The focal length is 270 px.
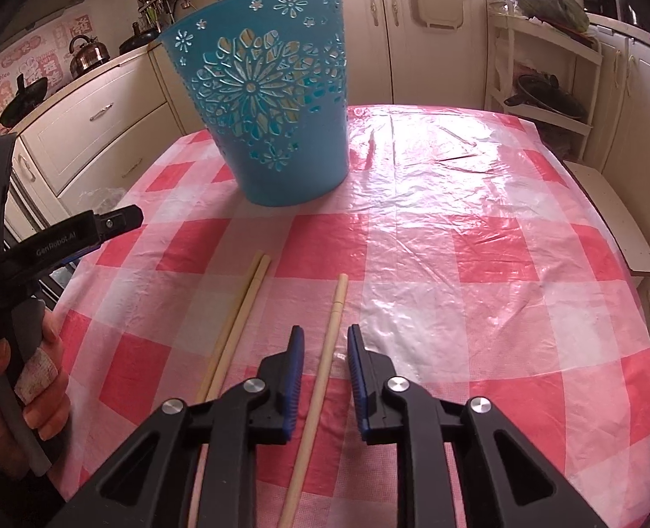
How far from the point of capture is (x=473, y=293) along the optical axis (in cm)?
13.1

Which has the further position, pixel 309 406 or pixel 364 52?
pixel 364 52

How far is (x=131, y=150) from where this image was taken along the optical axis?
93.4 cm

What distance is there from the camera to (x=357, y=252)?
164 millimetres

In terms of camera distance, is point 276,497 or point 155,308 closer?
point 276,497

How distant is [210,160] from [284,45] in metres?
0.217

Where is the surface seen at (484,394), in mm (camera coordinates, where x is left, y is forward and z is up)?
(-73, 96, -59)

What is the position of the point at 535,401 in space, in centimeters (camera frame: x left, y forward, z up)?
(-9.9, 8.4, -6.4)

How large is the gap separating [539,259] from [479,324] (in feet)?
0.229

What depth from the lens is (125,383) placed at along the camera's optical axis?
0.413 ft

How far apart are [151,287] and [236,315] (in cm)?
8.8

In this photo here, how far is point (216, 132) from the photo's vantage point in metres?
0.161

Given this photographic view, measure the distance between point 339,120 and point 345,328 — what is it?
14.0 centimetres

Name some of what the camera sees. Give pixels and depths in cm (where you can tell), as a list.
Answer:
- pan (545, 91)
- teal cut-out basket (270, 108): 13.9 cm
- red-and-white checked table (480, 248): 14.9 cm

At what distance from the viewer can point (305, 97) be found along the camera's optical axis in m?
0.139

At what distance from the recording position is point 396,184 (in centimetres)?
20.1

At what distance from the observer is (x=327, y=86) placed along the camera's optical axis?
0.142m

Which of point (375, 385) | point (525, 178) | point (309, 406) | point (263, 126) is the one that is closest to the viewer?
point (375, 385)
